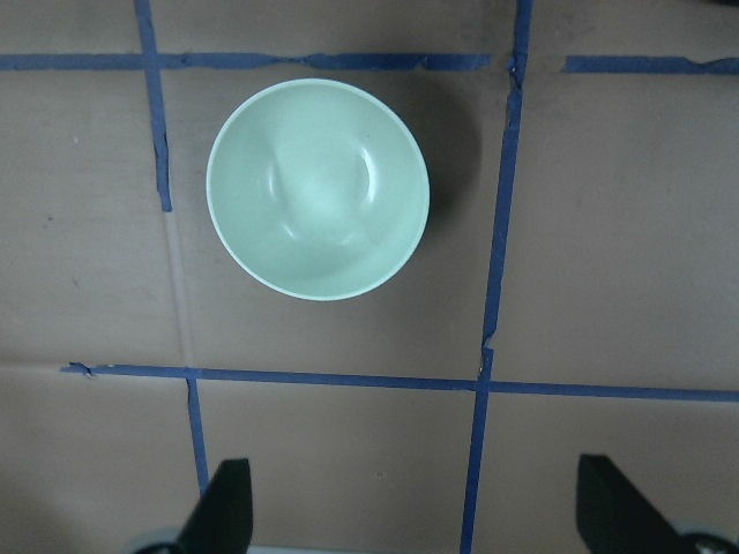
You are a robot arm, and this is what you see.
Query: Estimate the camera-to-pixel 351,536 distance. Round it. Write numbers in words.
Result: forty-nine centimetres
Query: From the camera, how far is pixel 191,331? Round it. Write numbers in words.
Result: forty-two centimetres
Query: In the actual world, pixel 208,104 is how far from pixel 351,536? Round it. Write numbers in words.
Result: thirty-nine centimetres
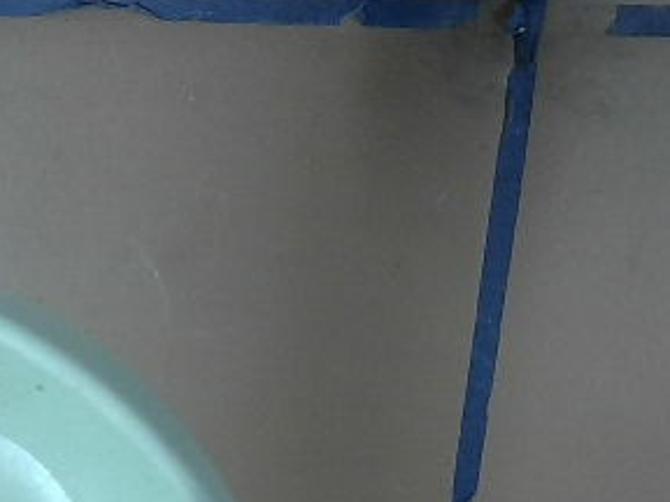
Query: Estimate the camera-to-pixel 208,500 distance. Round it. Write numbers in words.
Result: thirteen centimetres
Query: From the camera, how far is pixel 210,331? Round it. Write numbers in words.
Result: forty-one centimetres
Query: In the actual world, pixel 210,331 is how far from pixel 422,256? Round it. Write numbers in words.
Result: eight centimetres
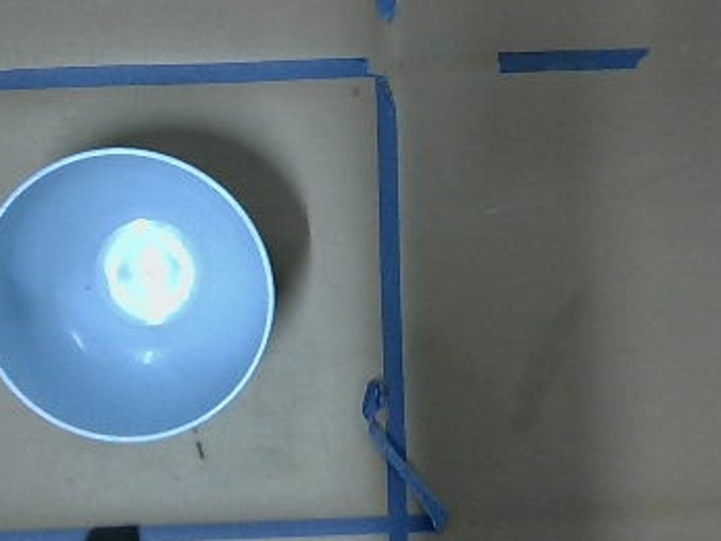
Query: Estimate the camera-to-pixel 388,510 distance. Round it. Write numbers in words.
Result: fifty-two centimetres
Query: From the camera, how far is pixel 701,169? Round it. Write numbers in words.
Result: forty-eight centimetres
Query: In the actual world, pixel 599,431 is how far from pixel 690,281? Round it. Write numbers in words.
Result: nine centimetres
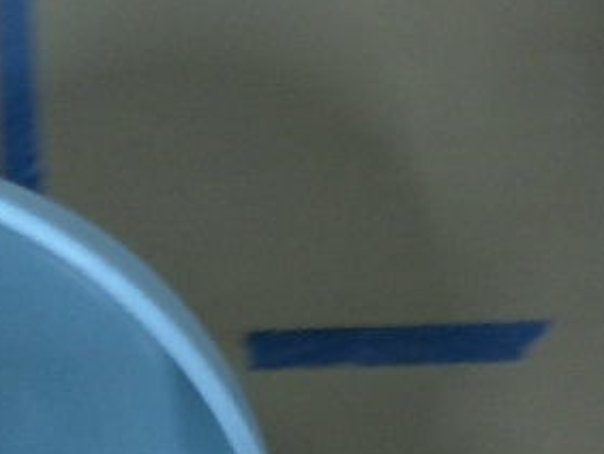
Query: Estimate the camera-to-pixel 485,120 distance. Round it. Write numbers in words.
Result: twenty-five centimetres
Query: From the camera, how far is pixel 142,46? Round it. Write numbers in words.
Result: twenty-four centimetres
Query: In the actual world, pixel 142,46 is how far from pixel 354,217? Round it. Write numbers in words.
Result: seven centimetres
